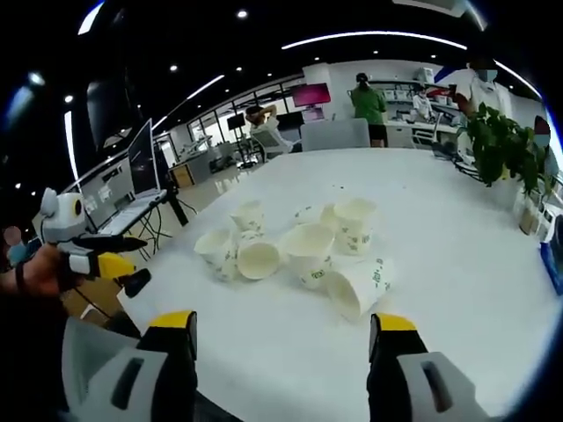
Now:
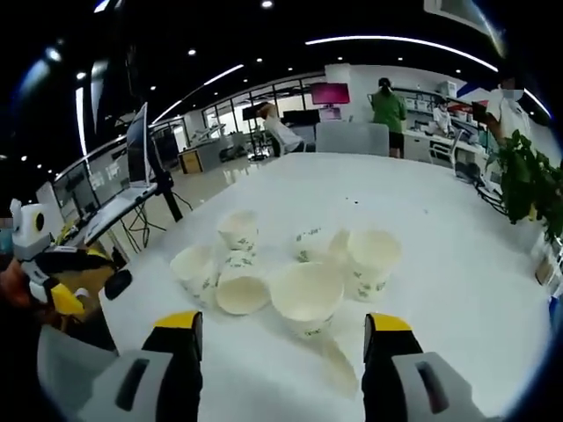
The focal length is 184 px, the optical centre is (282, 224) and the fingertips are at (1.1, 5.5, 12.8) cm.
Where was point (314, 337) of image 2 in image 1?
[320, 281]
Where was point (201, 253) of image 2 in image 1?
[219, 234]
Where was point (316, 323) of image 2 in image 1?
[318, 259]
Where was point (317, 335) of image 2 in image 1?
[322, 278]
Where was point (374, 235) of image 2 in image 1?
[354, 201]
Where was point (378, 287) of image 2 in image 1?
[364, 239]
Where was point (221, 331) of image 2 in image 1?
[242, 295]
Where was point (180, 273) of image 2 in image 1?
[204, 250]
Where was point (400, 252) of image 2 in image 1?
[375, 208]
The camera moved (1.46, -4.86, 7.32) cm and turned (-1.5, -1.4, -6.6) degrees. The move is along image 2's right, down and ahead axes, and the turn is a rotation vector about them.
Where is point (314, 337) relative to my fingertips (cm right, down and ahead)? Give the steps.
In image 1: (320, 281)
Lens distortion: too large to triangulate
Depth ≈ 19.6 cm
Right of the camera ≈ 3.9 cm
Down from the camera ≈ 14.0 cm
From the fingertips = (right, down, depth) - fingertips = (3.9, 14.0, 19.6) - (1.1, 5.5, 12.8) = (2.8, 8.5, 6.8) cm
Between the fingers? no
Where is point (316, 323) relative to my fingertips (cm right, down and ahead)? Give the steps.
In image 1: (318, 259)
Lens distortion: too large to triangulate
Depth ≈ 15.6 cm
Right of the camera ≈ 3.2 cm
Down from the camera ≈ 9.4 cm
From the fingertips = (right, down, depth) - fingertips = (3.2, 9.4, 15.6) - (1.1, 5.5, 12.8) = (2.1, 3.9, 2.8) cm
Between the fingers? no
